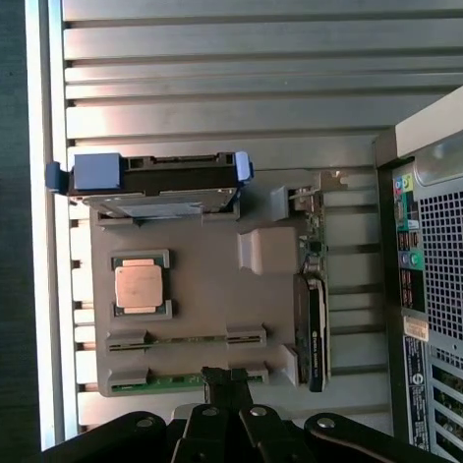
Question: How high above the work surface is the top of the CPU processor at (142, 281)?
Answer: 2.3 centimetres

